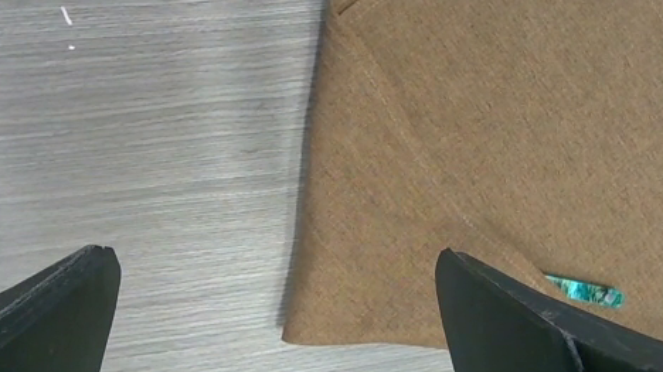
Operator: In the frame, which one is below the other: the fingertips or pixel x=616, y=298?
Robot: pixel x=616, y=298
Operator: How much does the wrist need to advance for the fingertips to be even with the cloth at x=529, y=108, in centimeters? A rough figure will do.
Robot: 18 cm
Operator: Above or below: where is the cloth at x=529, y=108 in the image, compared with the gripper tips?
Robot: above
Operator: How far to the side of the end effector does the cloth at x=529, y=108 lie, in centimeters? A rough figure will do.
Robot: 16 cm right
